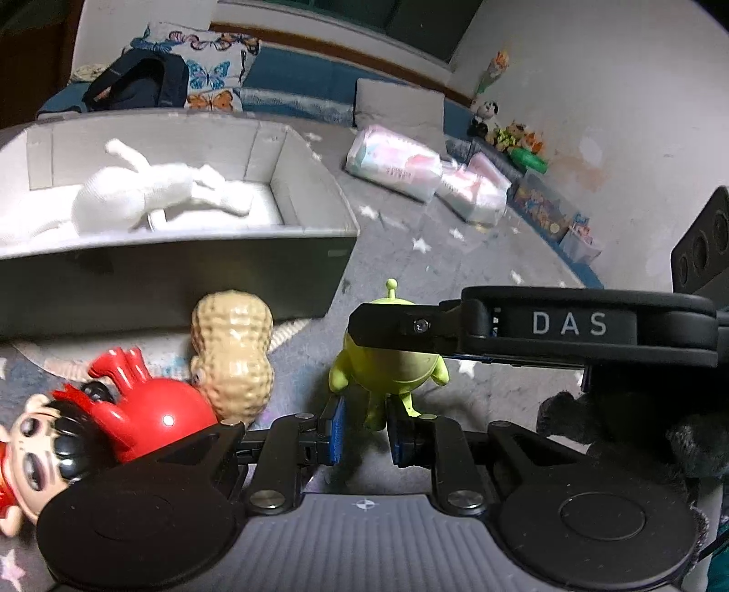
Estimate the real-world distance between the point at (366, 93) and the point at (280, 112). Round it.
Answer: About 0.5 m.
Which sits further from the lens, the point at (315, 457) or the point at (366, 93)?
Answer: The point at (366, 93).
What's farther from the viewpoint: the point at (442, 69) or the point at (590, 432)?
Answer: The point at (442, 69).
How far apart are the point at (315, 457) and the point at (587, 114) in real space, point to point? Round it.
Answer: About 2.4 m.
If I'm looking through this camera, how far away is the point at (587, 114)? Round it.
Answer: About 1.5 m.
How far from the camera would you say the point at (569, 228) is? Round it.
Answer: About 1.6 m.
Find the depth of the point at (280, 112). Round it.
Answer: About 1.4 m.
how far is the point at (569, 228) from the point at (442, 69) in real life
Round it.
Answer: About 1.8 m.
